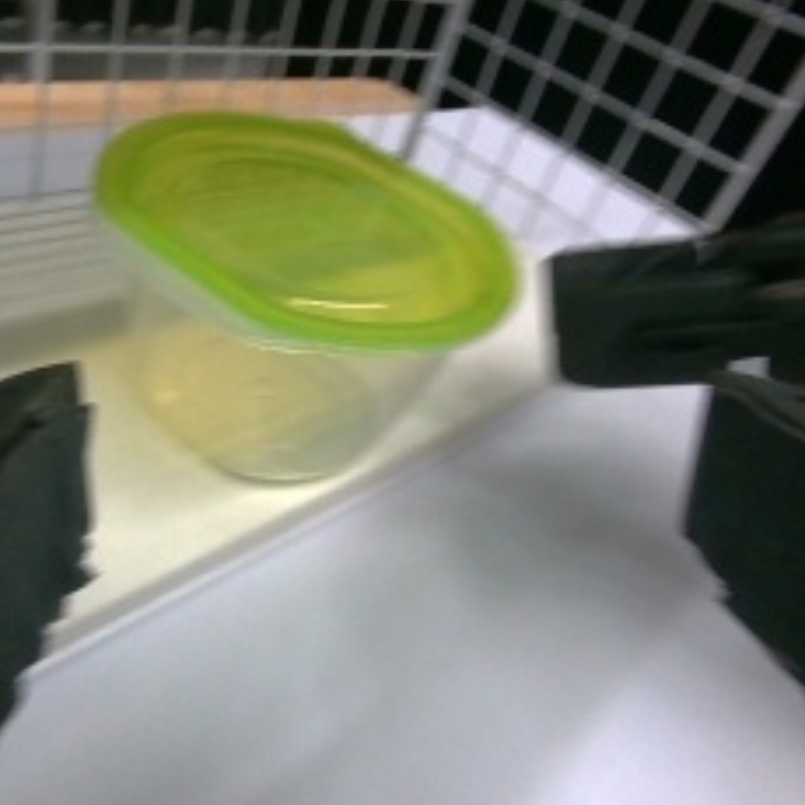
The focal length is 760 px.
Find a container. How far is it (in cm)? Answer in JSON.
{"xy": [288, 334], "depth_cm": 15.5}
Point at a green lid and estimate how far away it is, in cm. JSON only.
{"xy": [299, 187], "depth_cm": 21.7}
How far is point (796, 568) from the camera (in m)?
0.077
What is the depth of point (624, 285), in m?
0.171
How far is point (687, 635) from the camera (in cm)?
22.1
